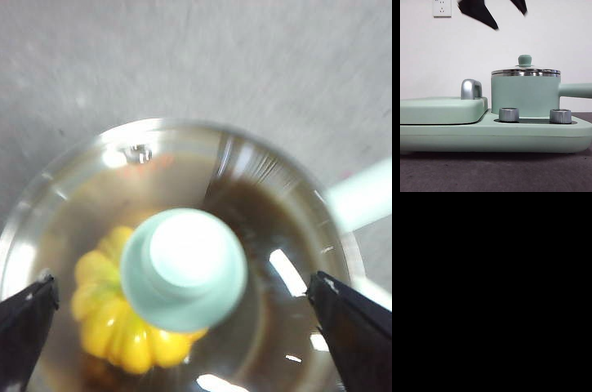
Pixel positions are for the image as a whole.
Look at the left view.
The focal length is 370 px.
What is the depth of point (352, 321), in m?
0.10
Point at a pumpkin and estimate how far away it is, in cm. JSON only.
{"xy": [109, 327], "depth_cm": 18.9}
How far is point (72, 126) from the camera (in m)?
0.35
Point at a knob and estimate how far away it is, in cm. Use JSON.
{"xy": [183, 269], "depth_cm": 12.5}
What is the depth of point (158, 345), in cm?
18.9
